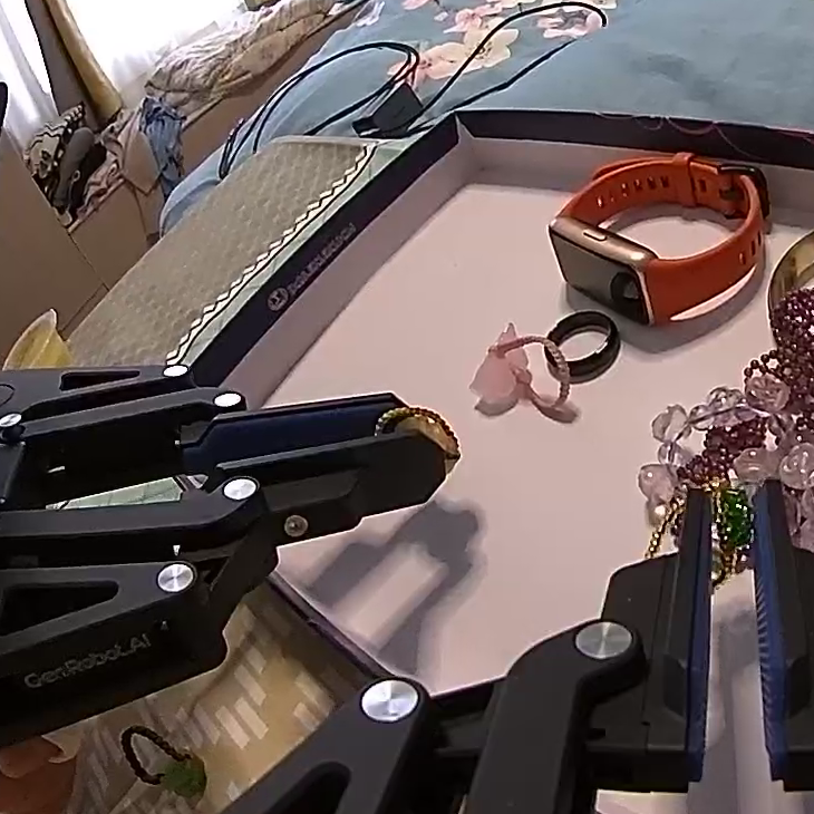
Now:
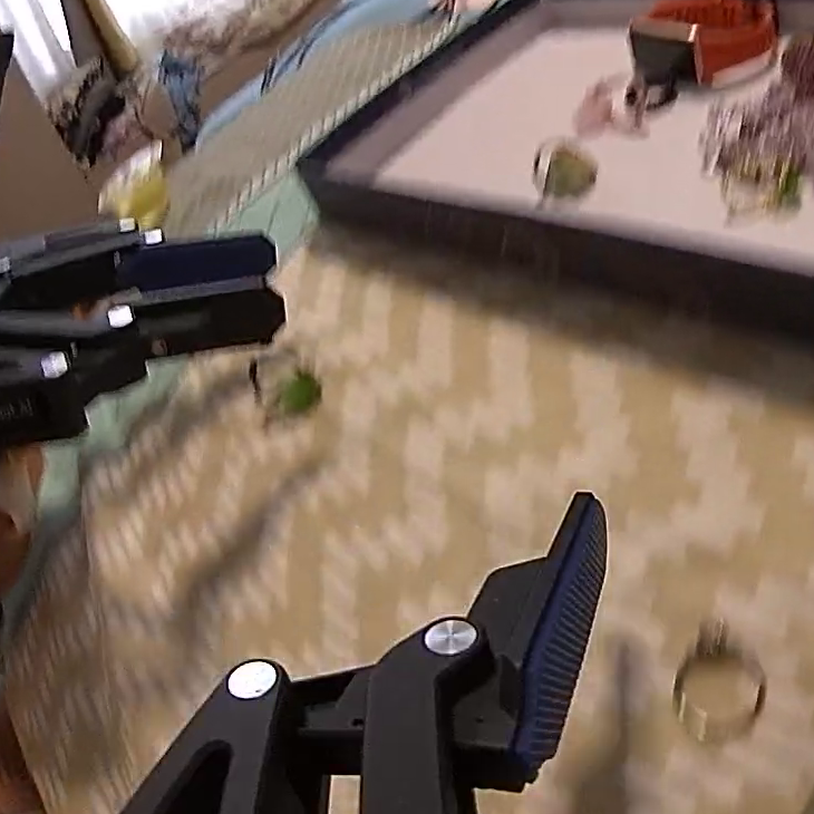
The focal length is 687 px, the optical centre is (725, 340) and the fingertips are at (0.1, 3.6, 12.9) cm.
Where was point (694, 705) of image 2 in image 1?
out of view
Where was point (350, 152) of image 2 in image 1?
[230, 373]
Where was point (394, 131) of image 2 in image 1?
[280, 347]
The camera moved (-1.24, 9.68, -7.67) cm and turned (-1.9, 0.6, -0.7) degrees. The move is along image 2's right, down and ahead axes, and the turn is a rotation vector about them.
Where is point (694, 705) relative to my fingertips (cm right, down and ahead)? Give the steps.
In image 1: out of view, so can't triangulate
Depth ≈ 12.4 cm
Right of the camera ≈ -0.6 cm
Down from the camera ≈ 7.3 cm
From the fingertips = (right, down, depth) - fingertips = (-0.6, 7.3, 12.4) - (0.1, 3.6, 12.9) = (-0.7, 3.7, -0.5) cm
Between the fingers? no
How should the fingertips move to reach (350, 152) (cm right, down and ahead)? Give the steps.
In image 1: (230, 373)
Lens distortion: too large to triangulate
Depth ≈ 26.9 cm
Right of the camera ≈ -17.0 cm
Down from the camera ≈ -8.5 cm
From the fingertips = (right, down, depth) - fingertips = (-17.0, -8.5, 26.9) - (0.1, 3.6, 12.9) = (-17.1, -12.1, 14.0) cm
Between the fingers? no
